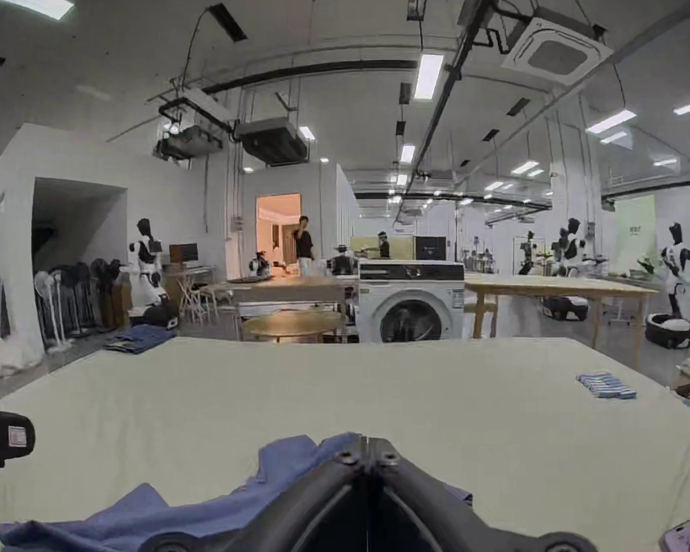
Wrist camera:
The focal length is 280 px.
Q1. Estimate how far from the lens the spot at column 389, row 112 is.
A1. That's 7.446 metres.

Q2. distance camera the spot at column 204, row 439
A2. Roughly 0.416 metres from the viewpoint.

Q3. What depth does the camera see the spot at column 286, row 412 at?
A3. Roughly 0.531 metres.

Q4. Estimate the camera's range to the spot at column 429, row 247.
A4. Somewhere near 7.533 metres.

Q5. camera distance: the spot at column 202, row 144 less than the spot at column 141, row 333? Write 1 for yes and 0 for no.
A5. 0

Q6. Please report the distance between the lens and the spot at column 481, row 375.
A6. It's 0.670 metres away.

